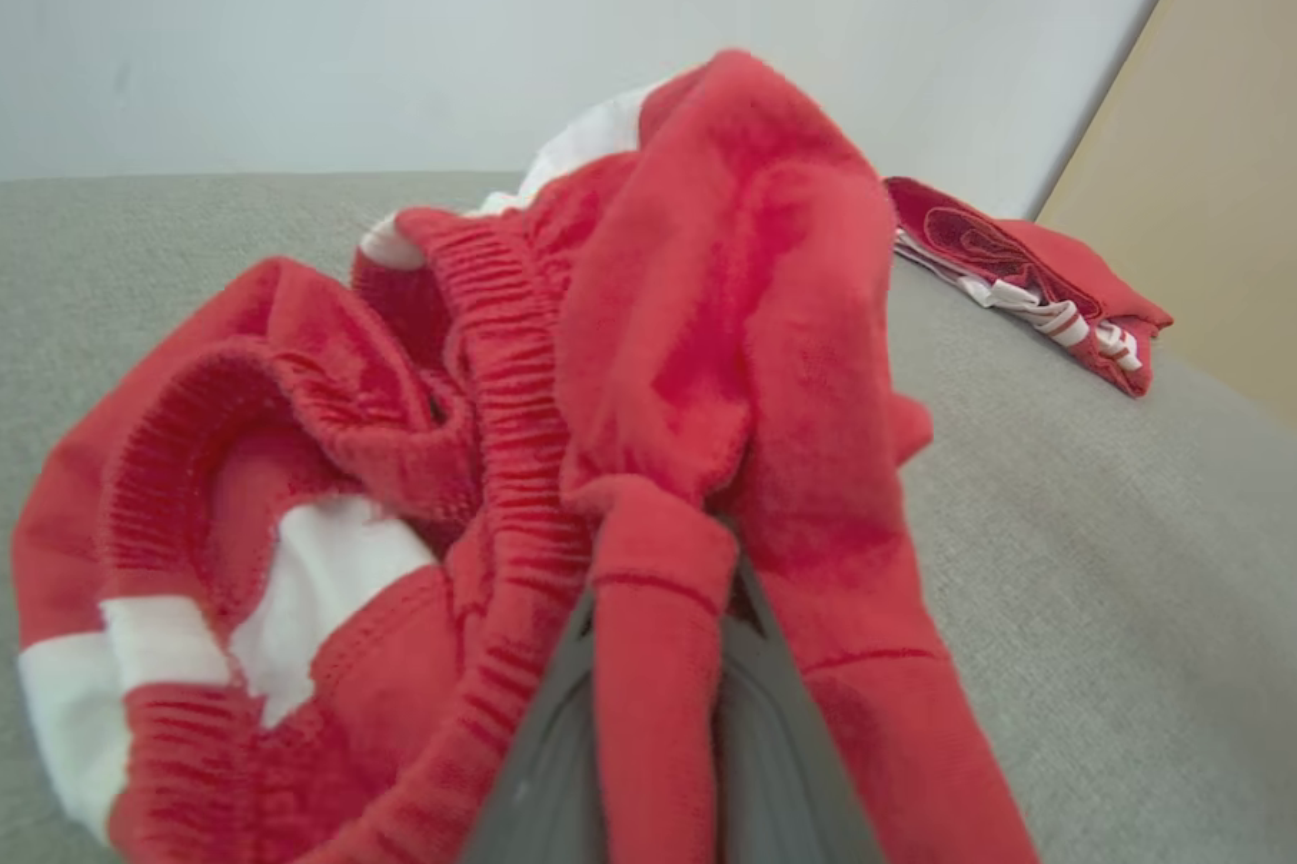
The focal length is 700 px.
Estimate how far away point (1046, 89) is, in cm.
89.8
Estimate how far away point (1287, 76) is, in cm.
81.3
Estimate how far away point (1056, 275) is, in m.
0.344
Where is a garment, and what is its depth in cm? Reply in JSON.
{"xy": [439, 439], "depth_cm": 10.8}
